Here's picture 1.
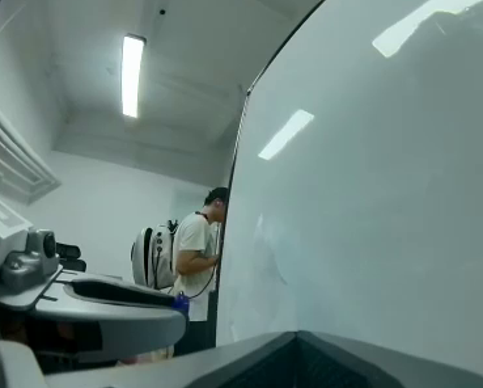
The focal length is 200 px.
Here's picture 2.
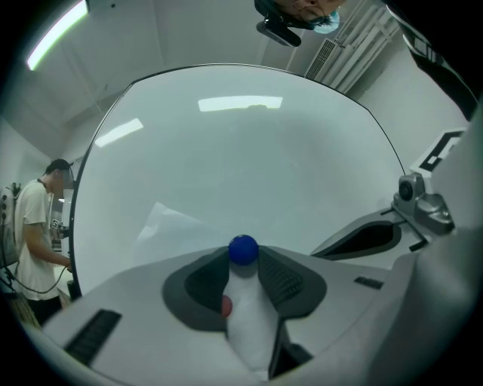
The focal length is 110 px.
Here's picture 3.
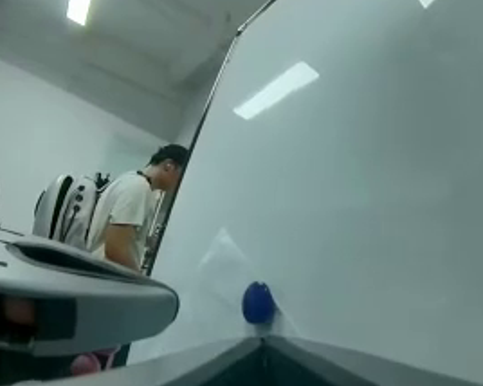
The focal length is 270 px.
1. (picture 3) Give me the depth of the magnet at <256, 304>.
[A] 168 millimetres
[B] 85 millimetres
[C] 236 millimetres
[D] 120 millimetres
[A] 168 millimetres
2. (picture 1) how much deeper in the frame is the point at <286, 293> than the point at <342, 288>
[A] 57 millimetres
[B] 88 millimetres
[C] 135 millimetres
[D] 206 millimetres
[A] 57 millimetres
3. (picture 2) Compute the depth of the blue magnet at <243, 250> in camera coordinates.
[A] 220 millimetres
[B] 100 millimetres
[B] 100 millimetres
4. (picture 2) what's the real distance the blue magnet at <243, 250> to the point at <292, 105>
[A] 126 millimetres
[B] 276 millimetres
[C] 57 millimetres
[B] 276 millimetres
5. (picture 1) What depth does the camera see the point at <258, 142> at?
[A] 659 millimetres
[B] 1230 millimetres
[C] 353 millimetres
[C] 353 millimetres
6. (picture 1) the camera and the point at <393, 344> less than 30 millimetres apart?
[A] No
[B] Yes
[A] No
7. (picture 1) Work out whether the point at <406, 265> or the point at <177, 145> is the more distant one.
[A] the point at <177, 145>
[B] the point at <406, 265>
[A] the point at <177, 145>
